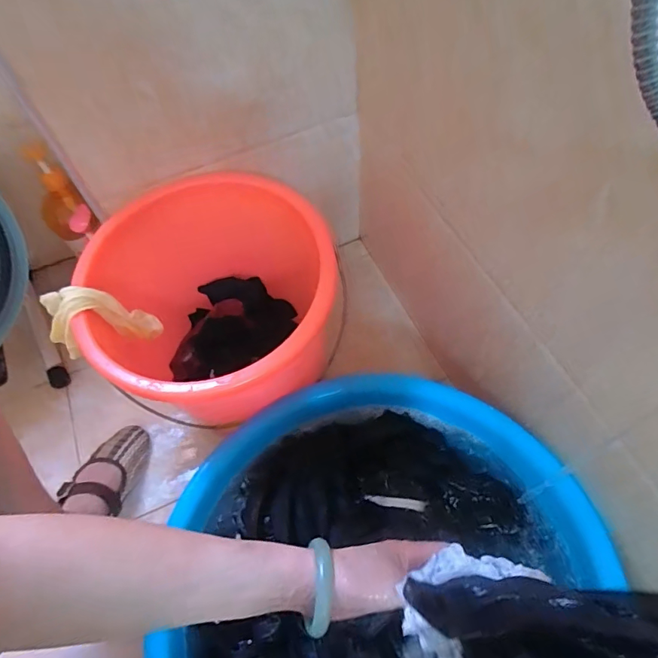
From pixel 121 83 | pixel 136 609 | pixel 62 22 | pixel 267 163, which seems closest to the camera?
pixel 136 609

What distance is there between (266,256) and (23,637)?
506 millimetres

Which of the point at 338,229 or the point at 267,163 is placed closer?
the point at 267,163

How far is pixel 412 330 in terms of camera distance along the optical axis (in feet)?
2.66

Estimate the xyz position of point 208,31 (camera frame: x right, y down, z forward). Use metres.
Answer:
(-0.138, -0.340, 0.536)

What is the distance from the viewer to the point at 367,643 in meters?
0.47

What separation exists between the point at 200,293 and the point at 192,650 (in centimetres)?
48.5

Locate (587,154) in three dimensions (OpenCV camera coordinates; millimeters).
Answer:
(186, -125, 336)

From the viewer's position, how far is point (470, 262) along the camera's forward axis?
1.877 ft

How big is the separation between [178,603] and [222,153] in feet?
1.84

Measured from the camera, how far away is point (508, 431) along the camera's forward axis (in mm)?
572

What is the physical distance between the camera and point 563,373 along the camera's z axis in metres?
0.48

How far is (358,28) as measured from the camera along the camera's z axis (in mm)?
615

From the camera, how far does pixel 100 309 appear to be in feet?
1.79

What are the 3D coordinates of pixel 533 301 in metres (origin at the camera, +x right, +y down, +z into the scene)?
(0.213, -0.028, 0.484)

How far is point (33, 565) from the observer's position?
269 millimetres

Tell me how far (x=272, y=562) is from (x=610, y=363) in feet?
1.10

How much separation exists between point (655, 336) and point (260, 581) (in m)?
0.35

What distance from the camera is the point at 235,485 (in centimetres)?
57.3

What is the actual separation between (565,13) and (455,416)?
426 mm

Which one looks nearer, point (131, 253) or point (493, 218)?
point (493, 218)

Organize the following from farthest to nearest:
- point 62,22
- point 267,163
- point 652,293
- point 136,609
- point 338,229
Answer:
point 338,229
point 267,163
point 62,22
point 652,293
point 136,609

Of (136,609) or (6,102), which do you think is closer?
(136,609)
